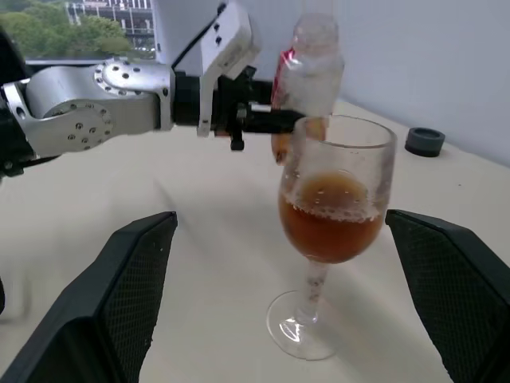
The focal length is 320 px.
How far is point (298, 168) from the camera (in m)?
0.20
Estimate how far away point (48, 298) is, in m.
0.28
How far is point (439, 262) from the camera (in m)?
0.08
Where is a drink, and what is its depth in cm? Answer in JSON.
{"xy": [330, 221], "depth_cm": 19.4}
